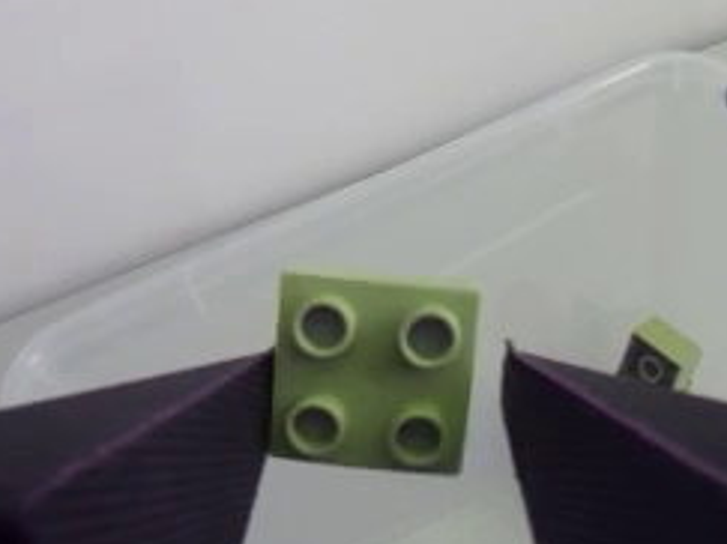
the lime brick located at [375, 372] camera range (cm): 10.3
front-most of the surface at [13, 189], the surface at [261, 440]: surface at [261, 440]
straight-line distance the surface at [133, 416] to the lime brick located at [375, 372] (cm): 4.5
